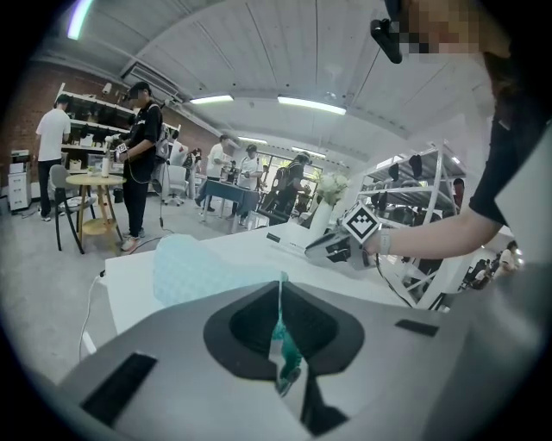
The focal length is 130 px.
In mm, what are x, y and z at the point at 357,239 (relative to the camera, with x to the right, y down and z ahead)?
(176, 45, 264)

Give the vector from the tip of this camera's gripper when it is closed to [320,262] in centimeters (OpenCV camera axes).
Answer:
(12.1, 7.7, 27.0)

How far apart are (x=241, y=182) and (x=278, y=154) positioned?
301.6 cm

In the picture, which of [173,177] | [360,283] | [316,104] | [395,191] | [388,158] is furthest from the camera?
[388,158]

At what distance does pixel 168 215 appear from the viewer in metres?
1.955

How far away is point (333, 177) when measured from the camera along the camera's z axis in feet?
1.620

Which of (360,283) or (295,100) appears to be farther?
(295,100)

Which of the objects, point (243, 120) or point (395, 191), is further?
point (243, 120)

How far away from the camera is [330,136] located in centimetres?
320.5

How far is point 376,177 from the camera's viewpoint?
2231 millimetres

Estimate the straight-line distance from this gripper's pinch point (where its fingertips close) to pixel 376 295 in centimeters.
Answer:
32.3

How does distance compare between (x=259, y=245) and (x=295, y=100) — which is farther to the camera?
(x=295, y=100)

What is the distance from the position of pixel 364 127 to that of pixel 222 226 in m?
3.641

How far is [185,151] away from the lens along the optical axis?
303.3cm

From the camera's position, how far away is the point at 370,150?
3.020 meters

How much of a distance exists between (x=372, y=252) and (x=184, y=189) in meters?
3.371

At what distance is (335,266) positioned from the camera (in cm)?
37.8

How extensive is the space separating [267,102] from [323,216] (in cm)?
328.8

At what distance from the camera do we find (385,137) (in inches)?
84.63

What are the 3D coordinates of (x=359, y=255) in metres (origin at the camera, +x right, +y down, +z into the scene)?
(0.191, 0.084, 0.275)

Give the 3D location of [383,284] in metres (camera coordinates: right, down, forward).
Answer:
(0.337, 0.209, 0.326)

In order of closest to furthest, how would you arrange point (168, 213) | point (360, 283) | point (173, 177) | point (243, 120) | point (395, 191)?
point (360, 283) < point (395, 191) < point (168, 213) < point (173, 177) < point (243, 120)

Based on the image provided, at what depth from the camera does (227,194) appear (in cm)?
197.7

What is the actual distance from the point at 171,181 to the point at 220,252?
3.283m

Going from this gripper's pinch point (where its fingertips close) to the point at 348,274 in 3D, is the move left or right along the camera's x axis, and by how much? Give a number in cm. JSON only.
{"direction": "right", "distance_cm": 20.0}

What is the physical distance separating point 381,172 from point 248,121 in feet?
12.942

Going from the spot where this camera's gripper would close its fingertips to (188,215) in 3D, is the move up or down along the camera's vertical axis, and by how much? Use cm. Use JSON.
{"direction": "up", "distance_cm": 13.5}
